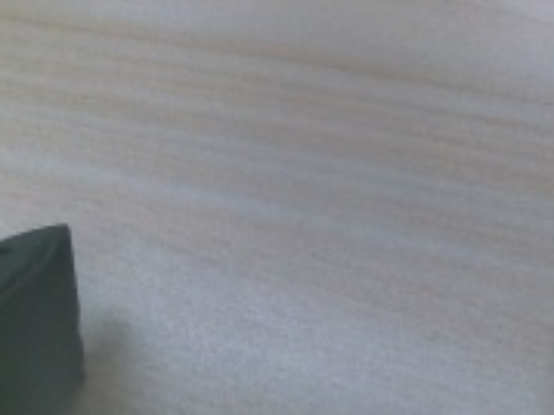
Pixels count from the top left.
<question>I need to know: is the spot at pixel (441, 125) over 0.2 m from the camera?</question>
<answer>no</answer>
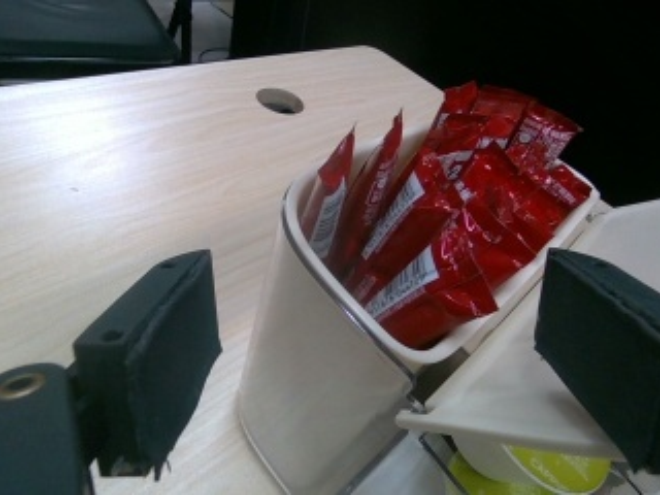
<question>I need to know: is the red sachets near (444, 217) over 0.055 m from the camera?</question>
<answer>yes</answer>
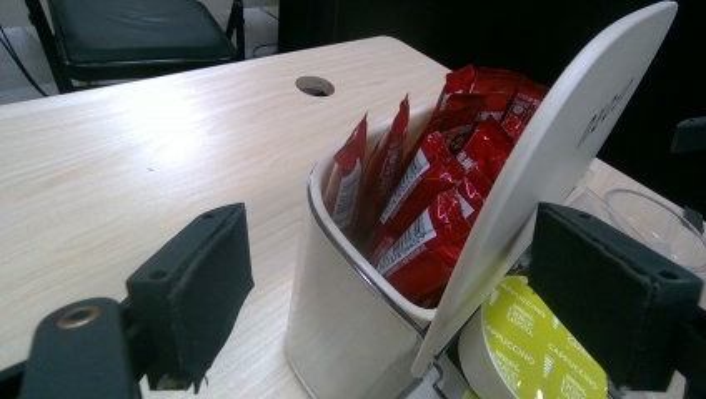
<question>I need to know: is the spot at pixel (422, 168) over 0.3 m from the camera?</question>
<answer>no</answer>
